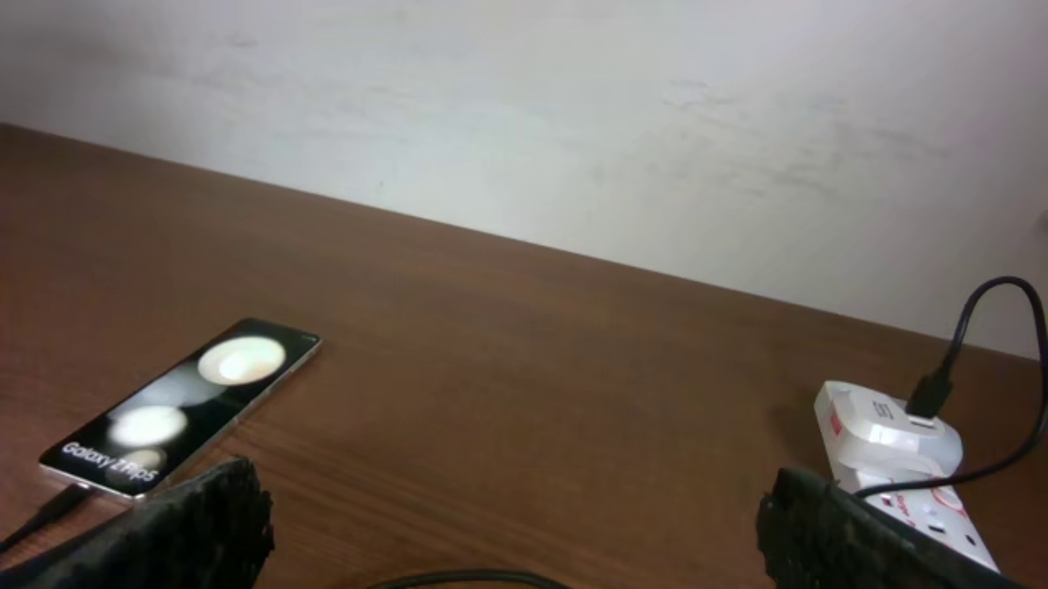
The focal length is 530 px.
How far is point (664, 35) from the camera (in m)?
0.519
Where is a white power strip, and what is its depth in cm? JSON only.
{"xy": [889, 447], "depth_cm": 31.3}
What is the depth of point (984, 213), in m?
0.507
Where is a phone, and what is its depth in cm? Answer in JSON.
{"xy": [121, 455], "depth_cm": 29.3}
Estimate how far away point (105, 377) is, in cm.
35.5
